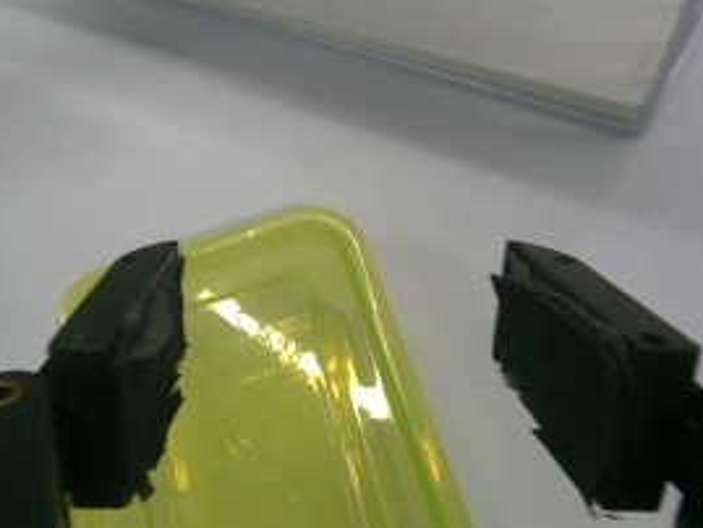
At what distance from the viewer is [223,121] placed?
1.013 ft

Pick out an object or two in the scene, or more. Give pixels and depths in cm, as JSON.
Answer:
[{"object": "container", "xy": [286, 422], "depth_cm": 21.7}]

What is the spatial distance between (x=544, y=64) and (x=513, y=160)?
0.051 metres

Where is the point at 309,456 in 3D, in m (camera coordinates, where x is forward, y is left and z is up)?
(0.209, 0.016, -0.070)

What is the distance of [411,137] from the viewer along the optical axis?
28.3 cm

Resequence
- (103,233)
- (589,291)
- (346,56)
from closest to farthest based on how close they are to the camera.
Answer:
(589,291) < (103,233) < (346,56)

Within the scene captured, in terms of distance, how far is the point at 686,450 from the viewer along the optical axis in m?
0.072

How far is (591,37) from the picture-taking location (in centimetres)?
27.9

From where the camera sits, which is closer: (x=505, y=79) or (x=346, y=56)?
(x=505, y=79)

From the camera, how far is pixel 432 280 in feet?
0.793

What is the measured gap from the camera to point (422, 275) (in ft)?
0.800

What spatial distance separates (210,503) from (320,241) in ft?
0.341

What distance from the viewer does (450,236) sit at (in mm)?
251

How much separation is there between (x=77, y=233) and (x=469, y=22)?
0.231 meters

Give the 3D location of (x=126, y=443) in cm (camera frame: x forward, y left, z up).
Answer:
(7.0, 2.9, -2.3)

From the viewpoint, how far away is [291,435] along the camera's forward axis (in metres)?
0.214

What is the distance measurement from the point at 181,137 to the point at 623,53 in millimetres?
223

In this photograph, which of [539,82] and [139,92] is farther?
[139,92]
